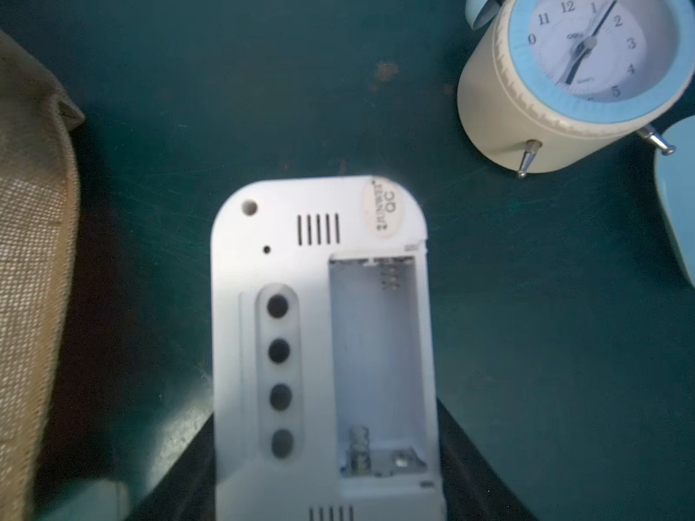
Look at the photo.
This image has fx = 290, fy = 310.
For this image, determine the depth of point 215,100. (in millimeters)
It's roughly 181 mm from the lens.

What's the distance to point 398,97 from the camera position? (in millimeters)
184 mm from the camera.

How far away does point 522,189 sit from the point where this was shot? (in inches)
Roughly 7 in.

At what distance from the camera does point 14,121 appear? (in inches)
5 in or so.

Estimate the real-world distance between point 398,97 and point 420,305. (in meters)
I get 0.15 m.

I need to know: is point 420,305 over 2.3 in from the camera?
Yes.

